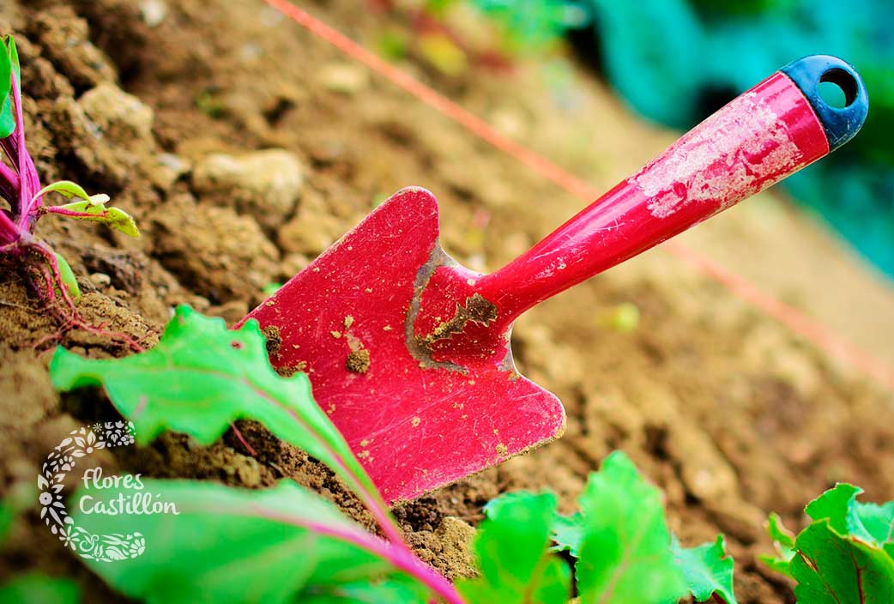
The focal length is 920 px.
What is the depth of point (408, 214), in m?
0.299
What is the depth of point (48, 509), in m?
0.219
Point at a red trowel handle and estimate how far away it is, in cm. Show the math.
Position in the image: (690, 181)
Opposite edges: (494, 302), (859, 77)
Span in pixels = sqrt((859 - 494)^2 + (302 - 77)^2) = 429 px
Real span: about 12.8 cm
Distance = focal length * real span / span in pixels = 920 * 12.8 / 429 = 27.4 cm
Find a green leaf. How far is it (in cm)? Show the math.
Position in the image: (211, 389)
Opposite edges: (58, 348), (369, 480)
Span in pixels = sqrt((369 - 58)^2 + (480 - 348)^2) = 338 px
Real span: about 8.4 cm
Distance = focal length * real span / span in pixels = 920 * 8.4 / 338 = 22.9 cm
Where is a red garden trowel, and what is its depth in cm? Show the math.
Position in the image: (456, 320)
Opposite edges: (323, 405), (859, 79)
Span in pixels = sqrt((859 - 323)^2 + (405 - 79)^2) = 627 px
Real span: about 20.0 cm
Distance = focal length * real span / span in pixels = 920 * 20.0 / 627 = 29.3 cm
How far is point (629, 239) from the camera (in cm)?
28.2
